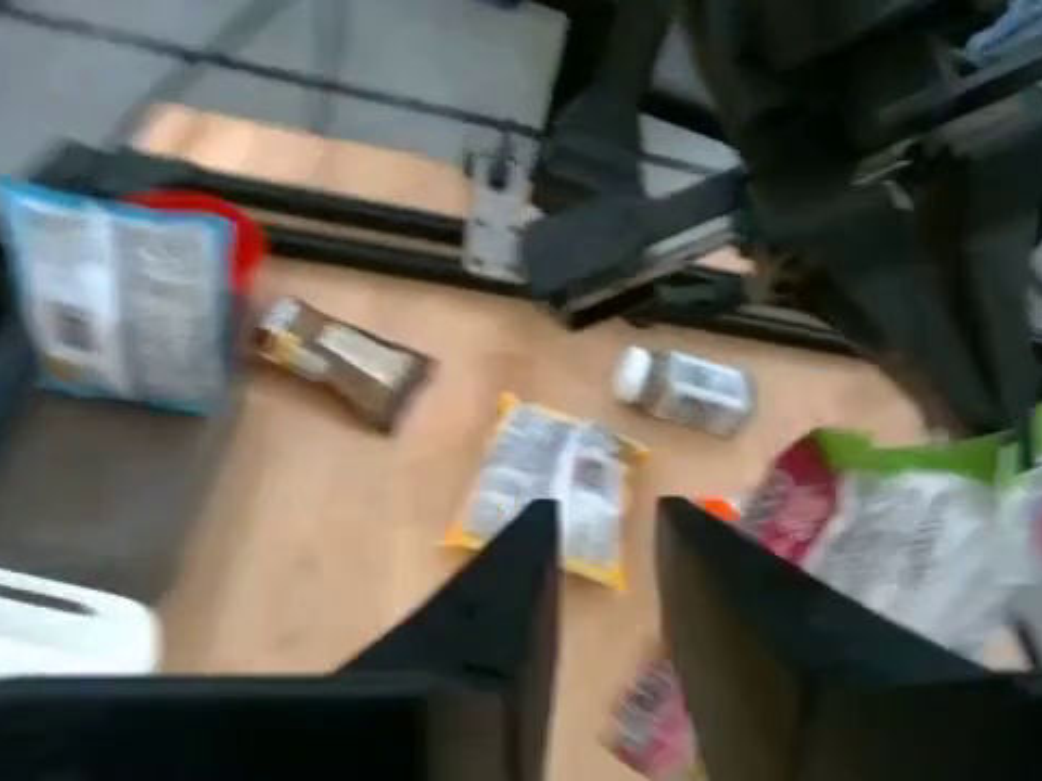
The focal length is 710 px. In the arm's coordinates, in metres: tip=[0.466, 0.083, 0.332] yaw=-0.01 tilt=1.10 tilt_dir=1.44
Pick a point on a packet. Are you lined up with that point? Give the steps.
Packet: at (558, 458)
Where the gripper would land if lowered vertically: below the picture
Gap right in the picture ≈ 0.068 m
Gap up in the picture ≈ 0.227 m
Picture right, in the arm's axes = (cos(yaw), sin(yaw)) = (cos(-0.01), sin(-0.01)) = (1.000, -0.010)
Picture up, in the arm's axes = (-sin(yaw), cos(yaw)) = (0.010, 1.000)
Move = gap right × picture right + gap up × picture up = 0.068 × (1.000, -0.010) + 0.227 × (0.010, 1.000) = (0.070, 0.226) m
Goal = tip + move = (0.466, 0.083) + (0.070, 0.226) = (0.536, 0.309) m
Distance to move = √(0.070² + 0.226²) = 0.237 m
Lined up (within 0.02 m)? 0.237 ≥ 0.02, so no
